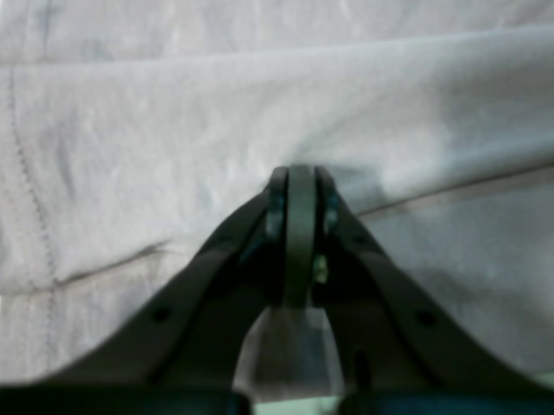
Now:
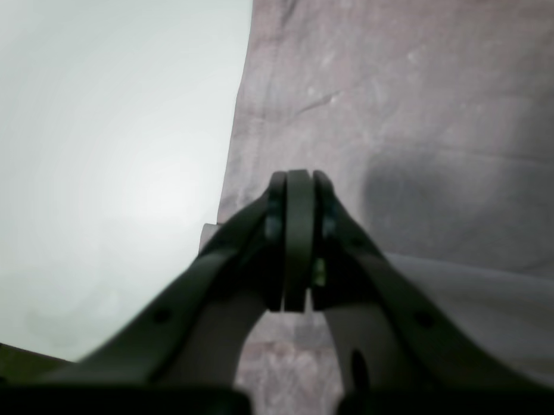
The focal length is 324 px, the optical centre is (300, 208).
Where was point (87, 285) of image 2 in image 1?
out of view
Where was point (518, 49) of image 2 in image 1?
out of view
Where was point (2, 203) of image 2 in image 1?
out of view
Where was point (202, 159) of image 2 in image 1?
out of view
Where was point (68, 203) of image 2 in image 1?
out of view
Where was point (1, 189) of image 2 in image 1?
out of view
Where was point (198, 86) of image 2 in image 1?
out of view
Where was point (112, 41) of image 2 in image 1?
out of view
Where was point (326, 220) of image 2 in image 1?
on the gripper
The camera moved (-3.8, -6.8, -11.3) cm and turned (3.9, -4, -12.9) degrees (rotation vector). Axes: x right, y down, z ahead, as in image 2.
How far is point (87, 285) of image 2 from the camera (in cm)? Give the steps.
Same point in image 1: out of view, so can't triangulate
Estimated depth ≈ 21.2 cm
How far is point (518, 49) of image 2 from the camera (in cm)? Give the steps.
Same point in image 1: out of view, so can't triangulate
Estimated depth ≈ 18.7 cm
